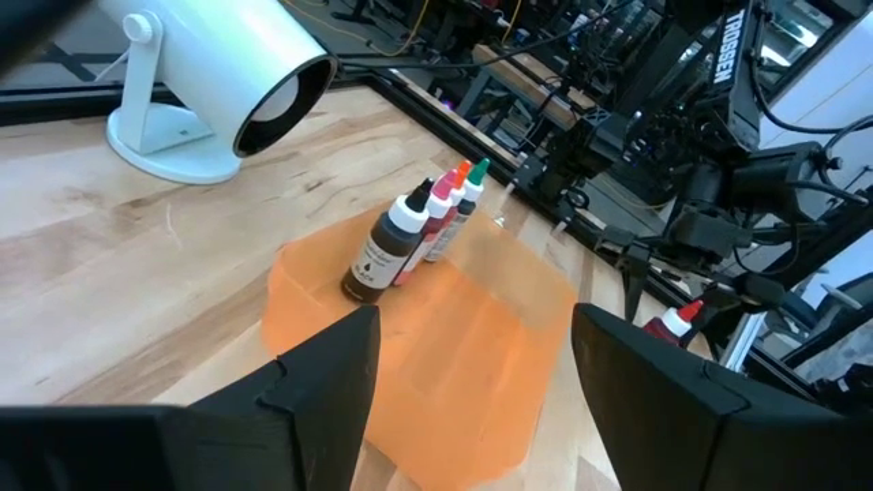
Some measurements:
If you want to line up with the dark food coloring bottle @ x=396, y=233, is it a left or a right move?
Left
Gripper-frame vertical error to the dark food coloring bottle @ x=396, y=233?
Down by 4.7 centimetres
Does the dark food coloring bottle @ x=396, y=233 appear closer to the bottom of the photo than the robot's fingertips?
No
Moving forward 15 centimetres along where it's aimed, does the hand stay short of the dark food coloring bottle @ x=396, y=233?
Yes
